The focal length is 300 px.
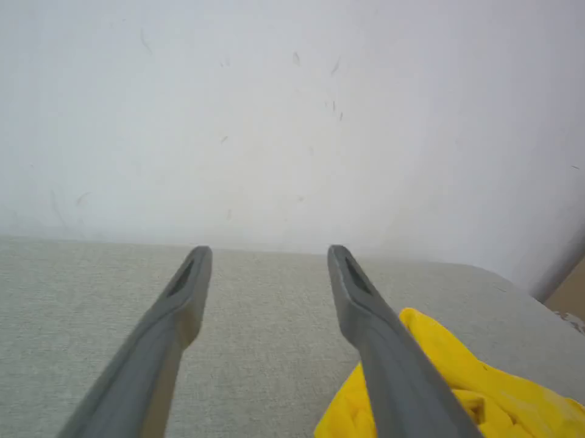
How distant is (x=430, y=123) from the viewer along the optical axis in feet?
1.804

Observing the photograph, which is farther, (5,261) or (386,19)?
(386,19)

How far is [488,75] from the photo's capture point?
0.531 m

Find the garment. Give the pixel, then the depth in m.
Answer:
(496, 390), 0.269 m

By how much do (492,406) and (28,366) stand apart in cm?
34.7

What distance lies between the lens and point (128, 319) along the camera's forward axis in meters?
0.253

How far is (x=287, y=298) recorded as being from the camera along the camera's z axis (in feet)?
1.102

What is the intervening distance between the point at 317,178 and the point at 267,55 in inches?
8.63

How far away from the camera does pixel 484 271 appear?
58.8cm

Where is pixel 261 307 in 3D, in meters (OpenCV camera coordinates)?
(-0.032, 0.091, 0.311)

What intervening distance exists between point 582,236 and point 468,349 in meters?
0.861

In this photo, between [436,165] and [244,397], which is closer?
[244,397]

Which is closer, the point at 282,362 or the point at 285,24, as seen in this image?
the point at 282,362

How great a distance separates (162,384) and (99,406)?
0.51 inches

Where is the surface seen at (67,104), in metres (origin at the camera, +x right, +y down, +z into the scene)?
(-0.302, -0.154, 0.382)

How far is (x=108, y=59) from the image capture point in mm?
369

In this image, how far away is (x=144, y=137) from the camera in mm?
430

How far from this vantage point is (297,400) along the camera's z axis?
8.95 inches
